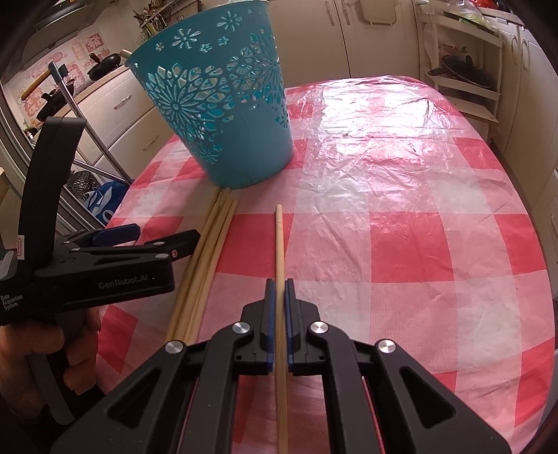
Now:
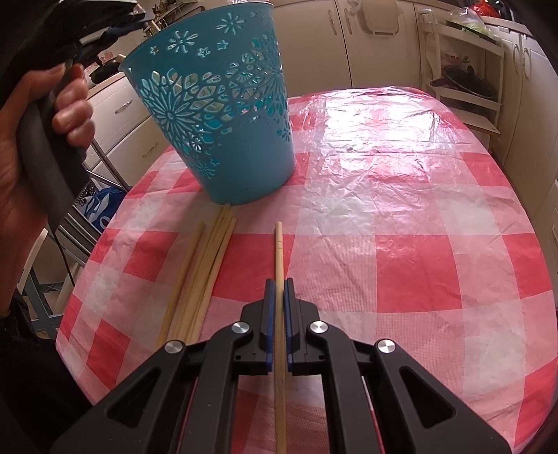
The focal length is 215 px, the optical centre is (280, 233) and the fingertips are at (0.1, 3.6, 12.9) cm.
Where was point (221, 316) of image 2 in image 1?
[225, 290]
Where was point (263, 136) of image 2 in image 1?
[263, 123]
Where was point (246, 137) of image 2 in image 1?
[247, 124]
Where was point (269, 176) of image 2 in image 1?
[269, 161]
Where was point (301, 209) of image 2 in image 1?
[299, 191]
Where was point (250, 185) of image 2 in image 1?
[251, 169]
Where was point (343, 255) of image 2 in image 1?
[339, 231]
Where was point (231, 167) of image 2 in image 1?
[233, 152]
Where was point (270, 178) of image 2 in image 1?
[270, 163]
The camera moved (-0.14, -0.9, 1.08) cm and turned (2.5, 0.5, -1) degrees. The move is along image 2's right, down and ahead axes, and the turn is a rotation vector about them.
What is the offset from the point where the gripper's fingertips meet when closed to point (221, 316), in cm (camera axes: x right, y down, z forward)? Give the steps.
In image 1: (225, 290)
Lens distortion: too large to triangulate
Depth by eye ~ 13.0 cm
Right of the camera ~ -3.9 cm
Down from the camera ~ 5.4 cm
Offset = (right, down, depth) - fingertips = (-3.9, 5.4, 13.0) - (0.1, 3.6, 12.9) = (-4.0, 1.8, 0.1) cm
Between the fingers? maybe
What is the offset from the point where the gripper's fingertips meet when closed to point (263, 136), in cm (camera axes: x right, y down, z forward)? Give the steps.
In image 1: (263, 123)
Lens distortion: small
Corrected for the turn = (263, 123) rotated by (-2.5, -0.5, 1) degrees = (263, 134)
Parallax in y = 134 - 136 = -2 px, too small to triangulate
Depth by eye ~ 15.2 cm
Right of the camera ~ -1.3 cm
Down from the camera ~ -7.5 cm
Offset = (right, down, depth) - fingertips = (-1.3, -7.5, 15.2) - (0.1, 3.6, 12.9) = (-1.4, -11.1, 2.3) cm
Between the fingers? no
